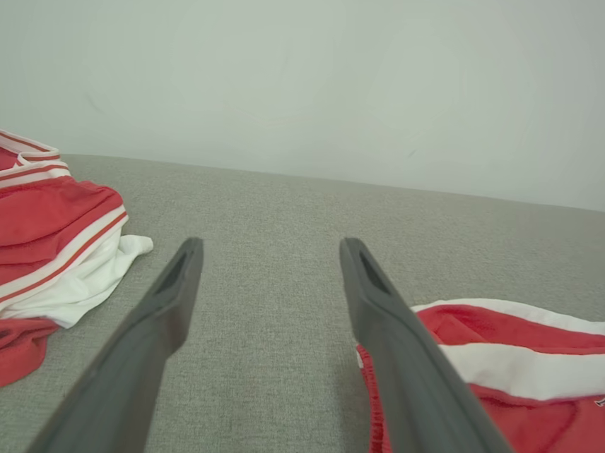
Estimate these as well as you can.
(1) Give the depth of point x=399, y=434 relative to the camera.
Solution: around 0.069 m
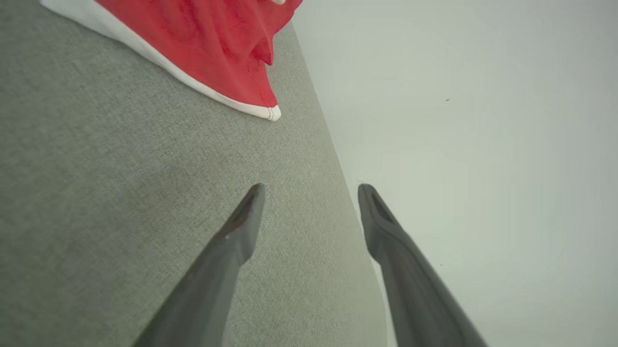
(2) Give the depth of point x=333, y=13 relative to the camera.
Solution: around 0.473 m
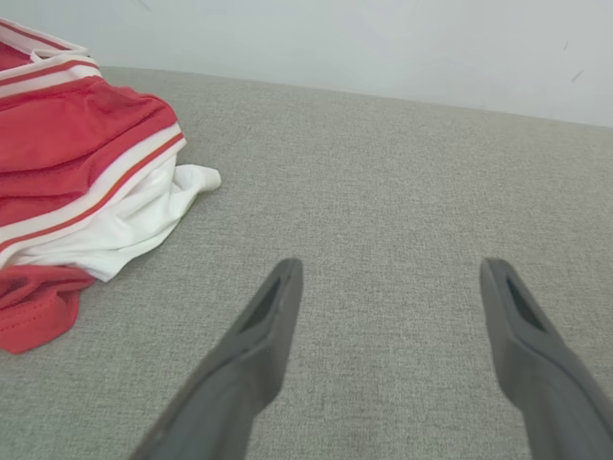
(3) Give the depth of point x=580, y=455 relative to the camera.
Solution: around 0.057 m
